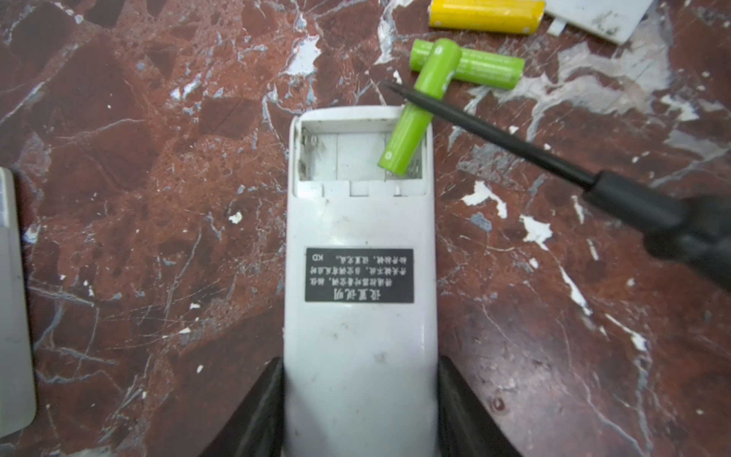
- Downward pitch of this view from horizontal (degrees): 78°
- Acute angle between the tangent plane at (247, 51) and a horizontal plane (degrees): 0°
